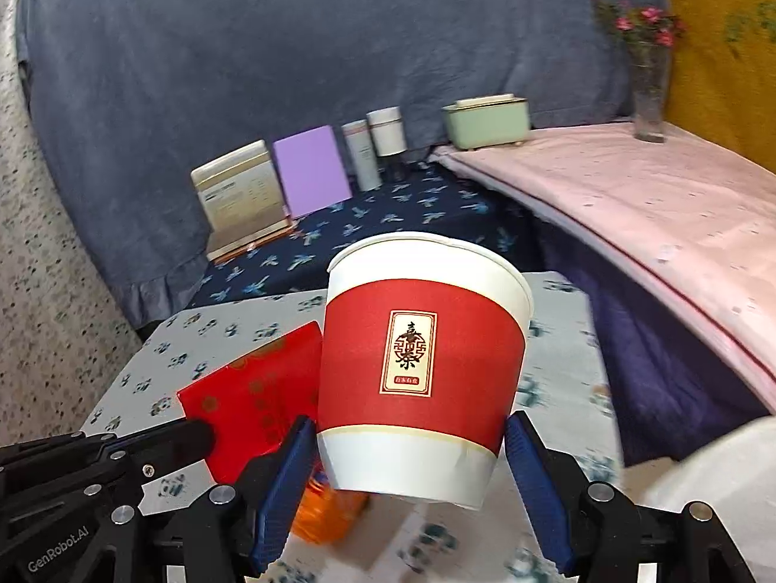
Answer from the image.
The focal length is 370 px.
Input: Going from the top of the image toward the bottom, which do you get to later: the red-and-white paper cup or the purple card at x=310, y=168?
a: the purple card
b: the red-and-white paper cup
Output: b
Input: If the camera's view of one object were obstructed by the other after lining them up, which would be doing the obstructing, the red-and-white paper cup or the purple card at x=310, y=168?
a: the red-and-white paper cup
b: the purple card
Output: a
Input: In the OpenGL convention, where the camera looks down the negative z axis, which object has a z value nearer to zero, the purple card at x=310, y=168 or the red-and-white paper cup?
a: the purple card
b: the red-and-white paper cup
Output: b
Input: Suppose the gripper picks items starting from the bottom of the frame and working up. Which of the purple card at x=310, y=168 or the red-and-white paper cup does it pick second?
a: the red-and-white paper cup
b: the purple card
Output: b
